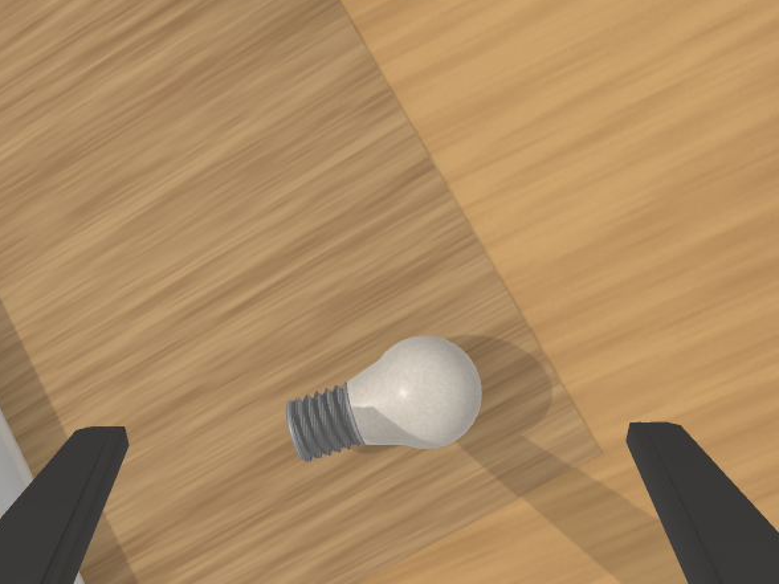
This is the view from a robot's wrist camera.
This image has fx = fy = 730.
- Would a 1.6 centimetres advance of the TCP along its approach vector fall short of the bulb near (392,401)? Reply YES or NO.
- YES.
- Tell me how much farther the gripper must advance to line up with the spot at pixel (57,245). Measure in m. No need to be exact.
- 0.07 metres.
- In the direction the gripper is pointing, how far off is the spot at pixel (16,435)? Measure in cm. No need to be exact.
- 5 centimetres.
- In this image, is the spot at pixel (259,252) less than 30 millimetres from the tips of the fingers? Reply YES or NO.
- NO.
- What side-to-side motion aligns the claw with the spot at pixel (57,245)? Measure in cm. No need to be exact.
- Left: 7 centimetres.
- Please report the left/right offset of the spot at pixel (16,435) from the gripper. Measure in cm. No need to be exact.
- Left: 9 centimetres.
